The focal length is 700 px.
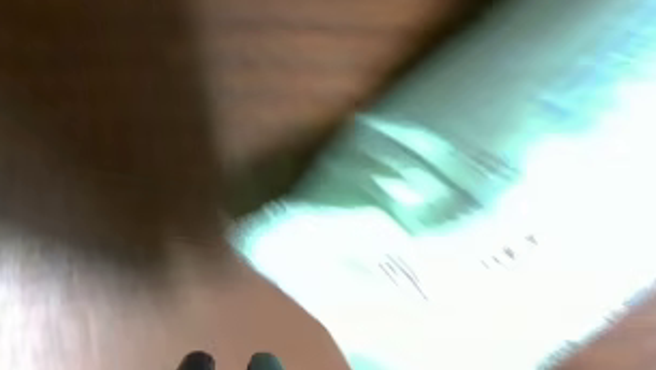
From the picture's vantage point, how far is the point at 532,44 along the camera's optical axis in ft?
0.297

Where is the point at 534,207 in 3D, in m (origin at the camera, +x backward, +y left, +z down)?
(-0.095, -0.026, 0.003)

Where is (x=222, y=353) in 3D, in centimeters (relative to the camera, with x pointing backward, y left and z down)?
(-11.7, 1.8, 2.8)

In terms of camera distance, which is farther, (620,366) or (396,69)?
(620,366)

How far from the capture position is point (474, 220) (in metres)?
0.094

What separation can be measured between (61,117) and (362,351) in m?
0.061

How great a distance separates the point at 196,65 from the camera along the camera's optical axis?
0.079m

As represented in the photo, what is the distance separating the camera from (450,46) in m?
0.098

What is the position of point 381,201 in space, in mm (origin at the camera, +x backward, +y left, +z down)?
(-94, -7, 2)

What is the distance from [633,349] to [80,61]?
7.90 inches

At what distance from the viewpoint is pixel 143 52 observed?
7.4 cm

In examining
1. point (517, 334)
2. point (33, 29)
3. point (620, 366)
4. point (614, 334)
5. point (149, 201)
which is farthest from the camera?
point (620, 366)

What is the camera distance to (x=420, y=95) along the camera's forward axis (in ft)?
0.311

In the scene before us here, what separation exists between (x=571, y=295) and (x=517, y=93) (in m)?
0.036

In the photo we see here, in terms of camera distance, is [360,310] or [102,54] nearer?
[102,54]

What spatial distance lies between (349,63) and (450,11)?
0.016 metres

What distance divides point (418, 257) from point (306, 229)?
1.6 cm

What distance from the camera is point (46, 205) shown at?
0.261 ft

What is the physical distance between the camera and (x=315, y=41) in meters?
0.087

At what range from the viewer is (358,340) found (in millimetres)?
111

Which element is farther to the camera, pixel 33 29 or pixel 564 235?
pixel 564 235

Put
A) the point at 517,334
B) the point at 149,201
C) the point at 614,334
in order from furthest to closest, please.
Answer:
1. the point at 614,334
2. the point at 517,334
3. the point at 149,201

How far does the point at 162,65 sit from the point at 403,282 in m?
0.047
